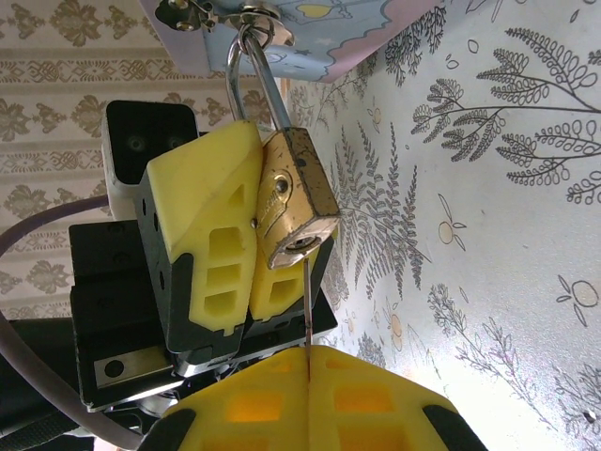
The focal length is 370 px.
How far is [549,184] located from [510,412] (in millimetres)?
65

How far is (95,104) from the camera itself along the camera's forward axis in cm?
60.9

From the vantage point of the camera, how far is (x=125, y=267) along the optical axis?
5.53 inches

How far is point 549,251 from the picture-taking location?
84mm

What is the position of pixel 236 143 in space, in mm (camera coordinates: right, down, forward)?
(-17, -21, 94)

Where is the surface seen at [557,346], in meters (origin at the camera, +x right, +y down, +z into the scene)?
(0.059, 0.028, 0.084)

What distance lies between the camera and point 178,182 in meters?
0.100

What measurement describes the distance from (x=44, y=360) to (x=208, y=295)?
12.0 centimetres

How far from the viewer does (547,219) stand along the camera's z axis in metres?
0.084

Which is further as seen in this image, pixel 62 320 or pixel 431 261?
pixel 62 320

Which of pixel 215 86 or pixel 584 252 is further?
pixel 215 86

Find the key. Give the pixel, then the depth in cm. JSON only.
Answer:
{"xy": [306, 305], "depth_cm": 11.7}

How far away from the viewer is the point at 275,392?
0.231 ft

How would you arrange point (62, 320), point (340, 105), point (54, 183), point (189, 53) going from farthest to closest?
point (54, 183)
point (340, 105)
point (62, 320)
point (189, 53)

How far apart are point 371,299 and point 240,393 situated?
0.474 feet

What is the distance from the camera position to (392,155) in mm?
162

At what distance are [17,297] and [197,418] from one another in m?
0.818

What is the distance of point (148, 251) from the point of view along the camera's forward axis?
0.396ft
